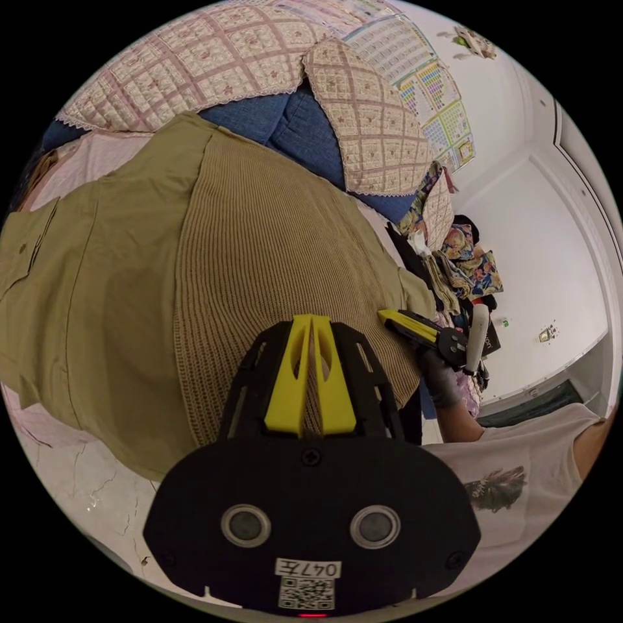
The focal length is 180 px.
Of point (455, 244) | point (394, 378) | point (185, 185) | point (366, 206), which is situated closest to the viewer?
point (185, 185)

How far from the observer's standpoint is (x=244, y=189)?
0.645m

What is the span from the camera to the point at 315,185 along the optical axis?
3.746ft

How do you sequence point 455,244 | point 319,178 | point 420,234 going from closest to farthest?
point 319,178 < point 420,234 < point 455,244

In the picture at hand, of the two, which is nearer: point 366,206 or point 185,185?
point 185,185

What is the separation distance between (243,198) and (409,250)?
82.71 inches

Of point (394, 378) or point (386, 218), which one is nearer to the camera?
point (394, 378)

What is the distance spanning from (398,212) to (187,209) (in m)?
2.626

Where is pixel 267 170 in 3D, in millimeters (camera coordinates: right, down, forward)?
(-272, -873, 855)

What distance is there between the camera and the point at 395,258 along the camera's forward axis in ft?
5.131

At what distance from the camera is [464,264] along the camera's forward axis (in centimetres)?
358.4

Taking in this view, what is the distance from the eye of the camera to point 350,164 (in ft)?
4.130

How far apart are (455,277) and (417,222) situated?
1.164 m

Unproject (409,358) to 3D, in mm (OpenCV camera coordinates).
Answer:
(466, 199, 806)

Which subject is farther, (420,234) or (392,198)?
(420,234)

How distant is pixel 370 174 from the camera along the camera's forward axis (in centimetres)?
141.9

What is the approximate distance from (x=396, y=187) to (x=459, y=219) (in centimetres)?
363.8

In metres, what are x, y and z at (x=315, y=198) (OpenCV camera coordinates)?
(0.014, -0.763, 1.025)

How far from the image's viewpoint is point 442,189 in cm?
217.5

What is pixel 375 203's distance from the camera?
180.7 centimetres

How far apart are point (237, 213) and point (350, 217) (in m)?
0.963

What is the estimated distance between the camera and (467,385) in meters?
2.178

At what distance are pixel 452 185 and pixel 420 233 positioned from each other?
1.472 m
